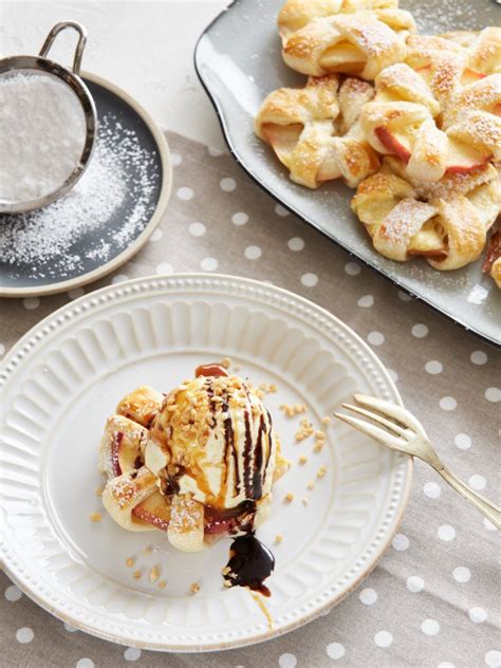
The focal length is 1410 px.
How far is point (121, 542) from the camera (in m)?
0.727
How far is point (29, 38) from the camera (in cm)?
94.3
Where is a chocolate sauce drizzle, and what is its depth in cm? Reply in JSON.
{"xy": [249, 564], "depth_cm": 72.3}
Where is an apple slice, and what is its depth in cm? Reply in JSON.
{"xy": [154, 511], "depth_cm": 71.8}
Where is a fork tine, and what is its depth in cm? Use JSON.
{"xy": [370, 430], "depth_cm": 74.1}
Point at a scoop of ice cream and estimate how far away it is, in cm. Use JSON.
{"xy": [216, 443], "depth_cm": 69.1}
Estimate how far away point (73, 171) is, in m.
0.836
